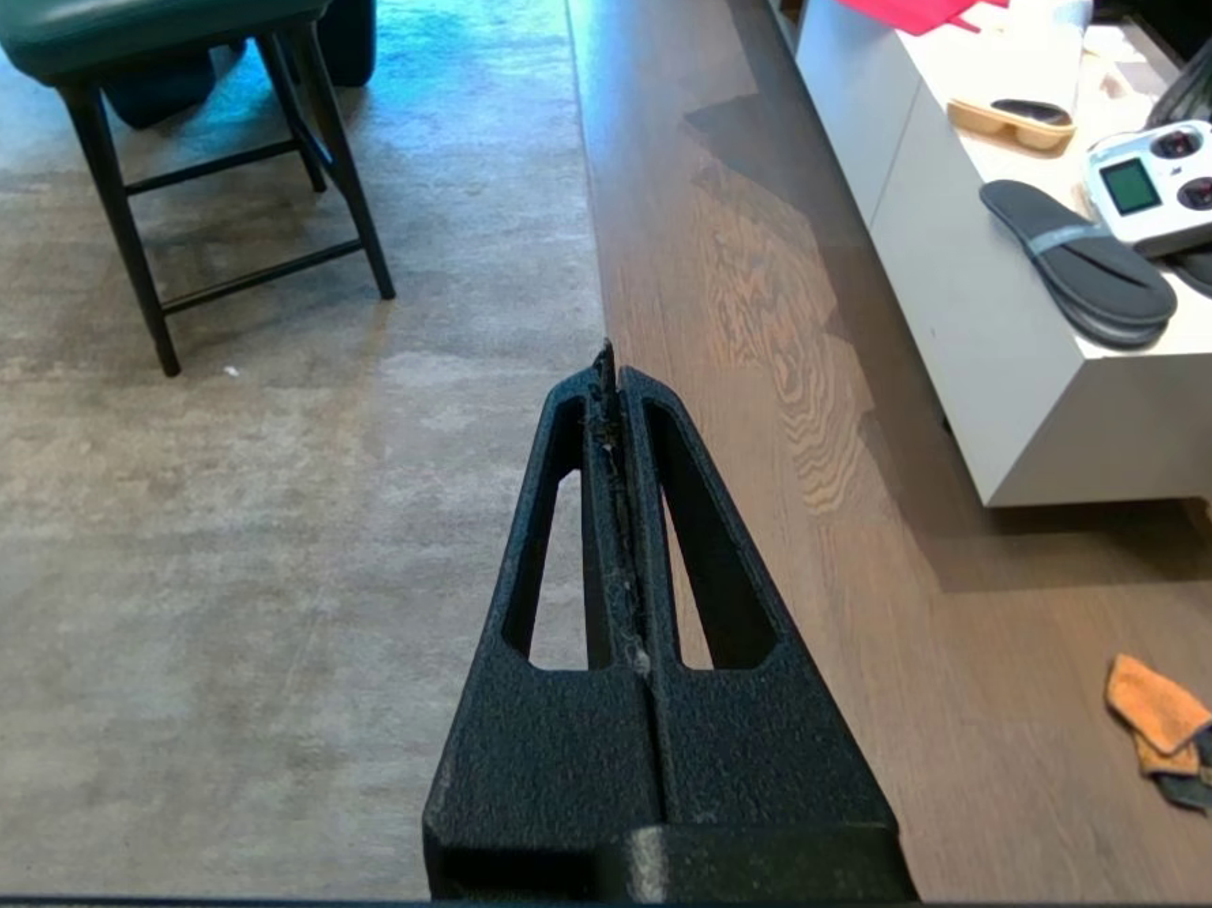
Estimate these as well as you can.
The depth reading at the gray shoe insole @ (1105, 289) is 96.7 cm.
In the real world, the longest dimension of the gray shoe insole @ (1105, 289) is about 24.8 cm.
